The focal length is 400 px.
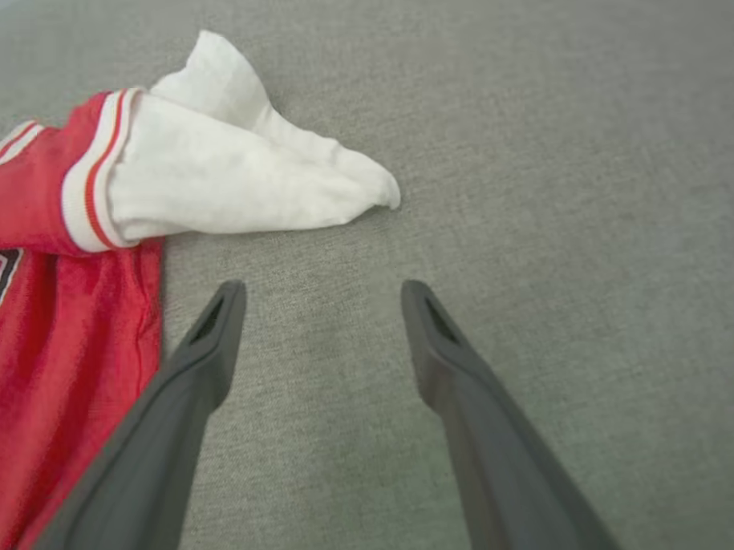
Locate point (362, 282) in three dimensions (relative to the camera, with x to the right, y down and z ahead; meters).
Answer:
(-0.002, 0.003, 0.156)

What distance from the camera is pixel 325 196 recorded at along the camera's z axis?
154mm

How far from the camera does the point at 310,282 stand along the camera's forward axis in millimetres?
157

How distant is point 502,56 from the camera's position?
7.54 inches

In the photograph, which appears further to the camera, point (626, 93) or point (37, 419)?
point (626, 93)

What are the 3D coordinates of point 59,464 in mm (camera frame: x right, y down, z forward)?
(-112, 70, 128)

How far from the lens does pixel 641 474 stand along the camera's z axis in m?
0.131

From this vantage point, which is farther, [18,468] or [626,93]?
[626,93]

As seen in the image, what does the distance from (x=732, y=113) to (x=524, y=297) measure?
0.414 ft

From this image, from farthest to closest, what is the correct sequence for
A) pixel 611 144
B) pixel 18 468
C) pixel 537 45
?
pixel 537 45, pixel 611 144, pixel 18 468

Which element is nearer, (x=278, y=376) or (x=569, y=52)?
(x=278, y=376)

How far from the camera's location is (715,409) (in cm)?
13.6

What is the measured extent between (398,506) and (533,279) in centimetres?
9.4

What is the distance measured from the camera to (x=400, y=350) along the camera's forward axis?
0.147 m

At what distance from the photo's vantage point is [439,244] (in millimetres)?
160

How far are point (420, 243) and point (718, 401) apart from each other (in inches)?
4.36

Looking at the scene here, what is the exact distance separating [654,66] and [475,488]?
0.210 metres

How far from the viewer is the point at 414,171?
0.562ft

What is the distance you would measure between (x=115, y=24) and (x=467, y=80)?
0.222 m

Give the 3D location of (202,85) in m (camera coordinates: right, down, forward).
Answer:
(-0.068, -0.080, 0.154)

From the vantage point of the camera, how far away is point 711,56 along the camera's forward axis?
0.188 m

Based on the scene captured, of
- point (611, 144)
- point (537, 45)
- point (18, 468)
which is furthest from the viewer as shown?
point (537, 45)

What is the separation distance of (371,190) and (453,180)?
37mm
